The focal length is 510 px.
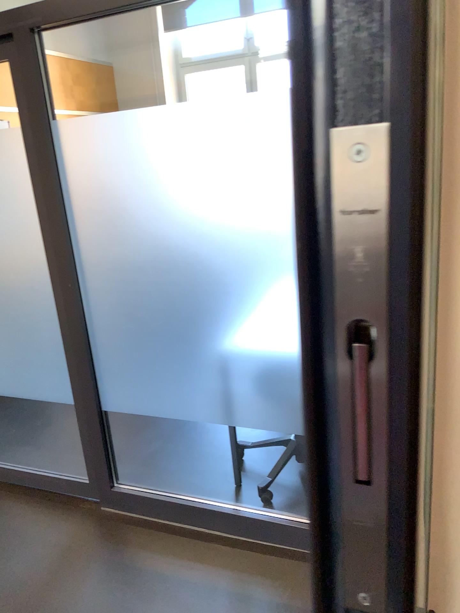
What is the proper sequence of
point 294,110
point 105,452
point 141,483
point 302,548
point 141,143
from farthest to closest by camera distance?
1. point 141,483
2. point 105,452
3. point 302,548
4. point 141,143
5. point 294,110

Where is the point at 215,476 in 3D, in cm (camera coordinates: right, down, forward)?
(-7, 90, 259)

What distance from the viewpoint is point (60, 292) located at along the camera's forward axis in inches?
85.4

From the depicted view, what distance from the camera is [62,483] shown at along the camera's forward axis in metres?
2.54

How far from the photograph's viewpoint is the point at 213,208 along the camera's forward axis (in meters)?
1.81

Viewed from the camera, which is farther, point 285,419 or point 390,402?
point 285,419

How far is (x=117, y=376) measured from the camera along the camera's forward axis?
2213 mm

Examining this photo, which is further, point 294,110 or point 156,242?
point 156,242

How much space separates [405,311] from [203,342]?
5.68 feet

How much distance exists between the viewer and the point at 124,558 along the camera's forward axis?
2104 mm

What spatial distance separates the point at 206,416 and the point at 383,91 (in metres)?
1.91

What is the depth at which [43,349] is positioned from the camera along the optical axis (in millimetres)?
2383

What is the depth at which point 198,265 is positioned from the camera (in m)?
1.90

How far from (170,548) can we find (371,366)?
6.91 ft

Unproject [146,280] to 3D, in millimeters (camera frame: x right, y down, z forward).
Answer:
(-325, -77, 2006)

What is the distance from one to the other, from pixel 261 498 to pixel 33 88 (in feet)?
6.49

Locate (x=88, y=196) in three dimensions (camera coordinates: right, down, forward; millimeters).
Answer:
(-545, -402, 1985)

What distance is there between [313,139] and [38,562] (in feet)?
7.70

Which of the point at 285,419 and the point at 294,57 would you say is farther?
the point at 285,419

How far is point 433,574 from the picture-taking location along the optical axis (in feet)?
4.20

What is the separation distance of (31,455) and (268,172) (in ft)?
7.10

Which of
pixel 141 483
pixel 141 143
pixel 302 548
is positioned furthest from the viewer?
pixel 141 483

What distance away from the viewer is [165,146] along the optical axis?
1808 millimetres
